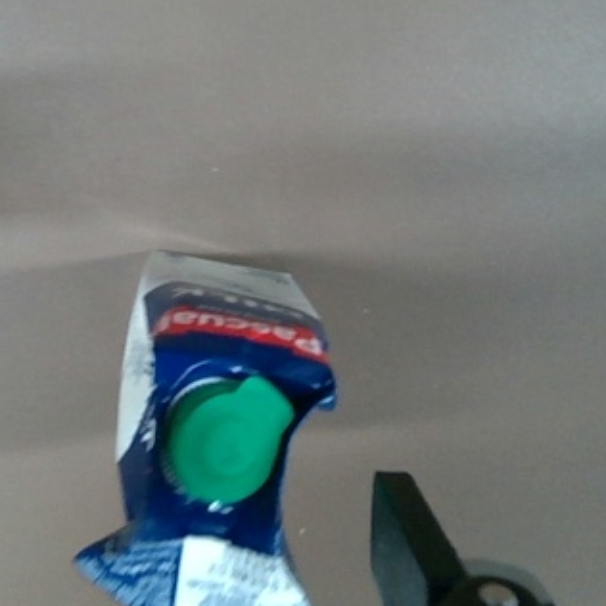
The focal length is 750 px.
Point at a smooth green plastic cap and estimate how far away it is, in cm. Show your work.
Position in the image: (225, 428)
Edges: (197, 497), (246, 380)
Span in pixels = √((246 − 197)² + (497 − 380)²) = 127 px
True span ≈ 3.3 cm
Distance = focal length × true span ÷ span in pixels = 750 × 3.3 ÷ 127 = 19.5 cm
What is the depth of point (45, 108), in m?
0.363
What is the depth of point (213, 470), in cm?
19.2
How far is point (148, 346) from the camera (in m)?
0.213
